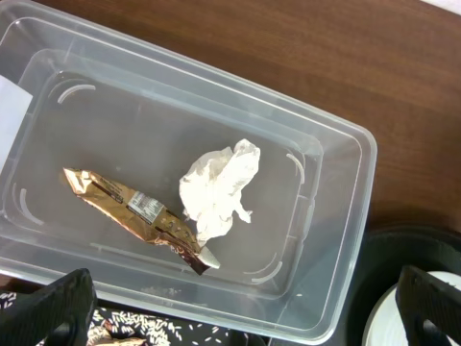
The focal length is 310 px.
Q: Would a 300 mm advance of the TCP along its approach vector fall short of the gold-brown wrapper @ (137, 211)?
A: no
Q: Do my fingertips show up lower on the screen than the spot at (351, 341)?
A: no
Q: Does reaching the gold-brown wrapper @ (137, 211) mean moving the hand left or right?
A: left
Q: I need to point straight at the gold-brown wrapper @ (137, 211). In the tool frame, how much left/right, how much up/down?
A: left 106 mm and down 92 mm
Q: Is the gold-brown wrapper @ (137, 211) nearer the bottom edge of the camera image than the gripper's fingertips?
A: no
